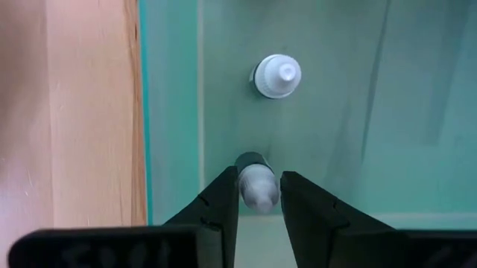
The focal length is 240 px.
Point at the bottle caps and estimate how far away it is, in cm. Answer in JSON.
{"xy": [277, 76], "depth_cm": 8.7}
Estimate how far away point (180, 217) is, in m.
0.063
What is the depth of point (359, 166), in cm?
14.0
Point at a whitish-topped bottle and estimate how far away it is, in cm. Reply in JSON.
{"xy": [258, 184], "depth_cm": 10.1}
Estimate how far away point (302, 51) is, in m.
0.128
